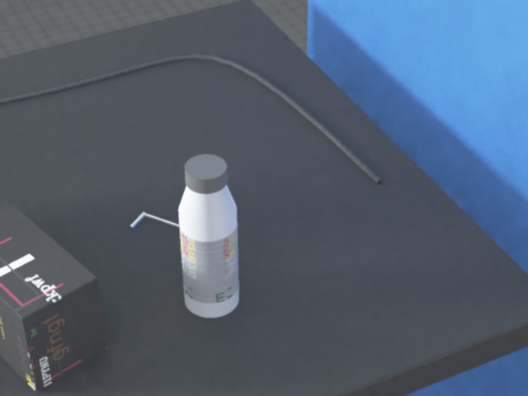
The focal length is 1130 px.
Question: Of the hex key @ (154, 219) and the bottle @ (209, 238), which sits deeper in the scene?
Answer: The hex key.

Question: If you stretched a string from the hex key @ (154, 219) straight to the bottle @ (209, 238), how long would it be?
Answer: 150 mm.

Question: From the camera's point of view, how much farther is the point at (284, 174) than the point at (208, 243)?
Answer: 189 mm.

